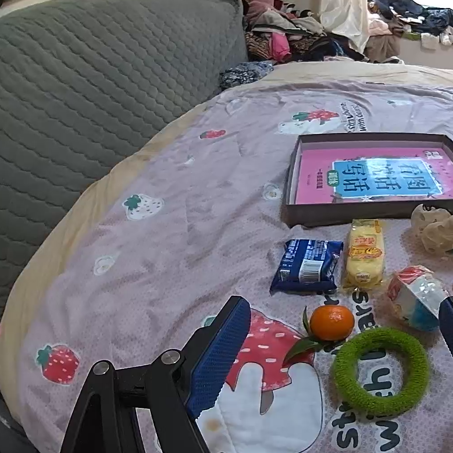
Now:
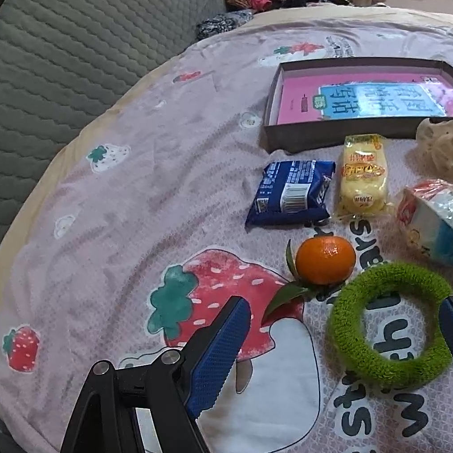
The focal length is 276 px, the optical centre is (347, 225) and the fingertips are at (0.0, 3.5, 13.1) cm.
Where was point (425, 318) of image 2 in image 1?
[402, 368]
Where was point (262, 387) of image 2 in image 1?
[280, 410]
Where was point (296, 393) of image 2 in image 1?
[306, 416]
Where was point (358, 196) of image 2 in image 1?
[359, 274]
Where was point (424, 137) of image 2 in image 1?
[418, 220]
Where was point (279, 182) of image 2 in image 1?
[298, 257]
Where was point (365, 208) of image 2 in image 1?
[364, 283]
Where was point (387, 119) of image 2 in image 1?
[388, 202]
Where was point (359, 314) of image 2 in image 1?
[354, 362]
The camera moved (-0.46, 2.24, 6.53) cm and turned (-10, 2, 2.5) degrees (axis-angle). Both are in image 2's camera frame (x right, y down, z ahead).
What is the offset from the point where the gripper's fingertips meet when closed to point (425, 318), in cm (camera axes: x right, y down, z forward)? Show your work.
Same point in image 1: (402, 368)
Lens distortion: too large to triangulate
Depth: about 15.9 cm
Right of the camera: about 4.8 cm
Down from the camera: about 5.8 cm
Offset = (right, down, depth) - fingertips = (4.8, 5.8, 15.9) - (0.0, 3.5, 13.1) = (4.8, 2.3, 2.8) cm
If I closed now, would that point be between the fingertips? no
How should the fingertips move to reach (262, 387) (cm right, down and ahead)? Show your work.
Same point in image 1: (280, 410)
Lens distortion: too large to triangulate
Depth: about 13.8 cm
Right of the camera: about -5.0 cm
Down from the camera: about 9.6 cm
Offset = (right, down, depth) - fingertips = (-5.0, 9.6, 13.8) - (0.0, 3.5, 13.1) = (-5.0, 6.1, 0.7) cm
If I closed now, would that point be between the fingertips? no
